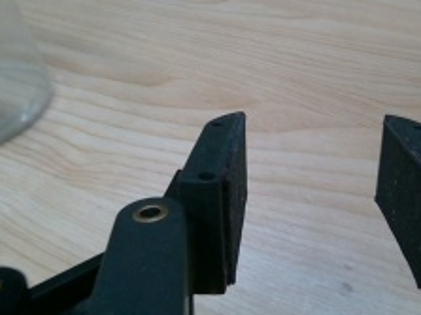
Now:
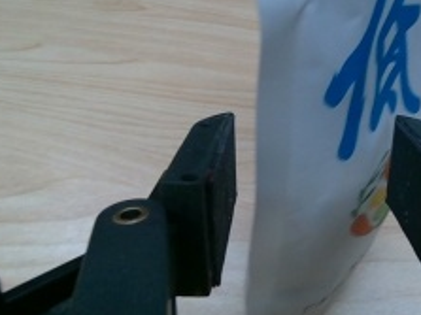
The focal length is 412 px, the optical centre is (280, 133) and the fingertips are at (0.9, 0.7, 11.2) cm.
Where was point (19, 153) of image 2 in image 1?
[222, 79]
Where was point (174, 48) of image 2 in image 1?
[343, 9]
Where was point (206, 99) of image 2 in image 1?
[379, 52]
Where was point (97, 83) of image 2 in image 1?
[278, 32]
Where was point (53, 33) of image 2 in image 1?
out of view
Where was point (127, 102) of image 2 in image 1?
[307, 48]
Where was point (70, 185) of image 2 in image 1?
[268, 107]
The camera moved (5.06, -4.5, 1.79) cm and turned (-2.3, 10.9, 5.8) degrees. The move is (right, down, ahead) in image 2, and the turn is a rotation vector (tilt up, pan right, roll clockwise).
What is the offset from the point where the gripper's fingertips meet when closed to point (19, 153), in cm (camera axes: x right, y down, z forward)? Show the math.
In image 1: (222, 79)
Lens distortion: small
Without the rotation = (222, 79) rotated by (2.3, -10.9, -5.8) degrees = (132, 70)
Shift in x = 132 - 19 = 113 px
Pixels from centre = 132 - 280 = -148 px
Depth = (focal length * move right - pixels from centre * move ahead) / shift = (412 * 5.06 - (-148) * 1.79) / 113 = (2084.72 - (-264.92)) / 113 = 2349.64 / 113 = 20.8 cm
Right of the camera = (x - centre x) * depth / focal length = (19 - 280) * 20.8 / 412 = -13.2 cm
Down from the camera = (y - centre y) * depth / focal length = (153 - 133) * 20.8 / 412 = 1.0 cm
From the fingertips = (right, down, depth) - fingertips = (-13.2, 1.0, 20.8) - (0.9, 0.7, 11.2) = (-14.1, 0.3, 9.6) cm
Between the fingers? no
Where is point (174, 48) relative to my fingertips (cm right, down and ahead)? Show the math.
In image 1: (343, 9)
Lens distortion: small
Without the rotation = (343, 9) rotated by (2.3, -10.9, -5.8) degrees = (251, -10)
Shift in x = 251 - 174 = 77 px
Pixels from centre = 251 - 280 = -29 px
Depth = (focal length * move right - pixels from centre * move ahead) / shift = (412 * 5.06 - (-29) * 1.79) / 77 = (2084.72 - (-51.91)) / 77 = 2136.63 / 77 = 27.7 cm
Right of the camera = (x - centre x) * depth / focal length = (174 - 280) * 27.7 / 412 = -7.1 cm
Down from the camera = (y - centre y) * depth / focal length = (48 - 133) * 27.7 / 412 = -5.7 cm
From the fingertips = (right, down, depth) - fingertips = (-7.1, -5.7, 27.7) - (0.9, 0.7, 11.2) = (-8.0, -6.4, 16.5) cm
Between the fingers? no
